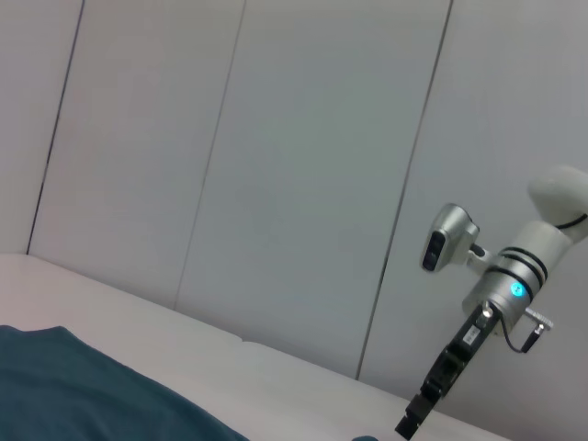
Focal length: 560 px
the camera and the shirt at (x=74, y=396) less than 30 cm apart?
no
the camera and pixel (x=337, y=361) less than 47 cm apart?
no
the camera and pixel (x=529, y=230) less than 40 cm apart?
no
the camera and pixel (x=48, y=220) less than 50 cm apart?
no
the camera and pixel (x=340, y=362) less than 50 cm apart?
no
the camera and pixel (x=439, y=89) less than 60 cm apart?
no
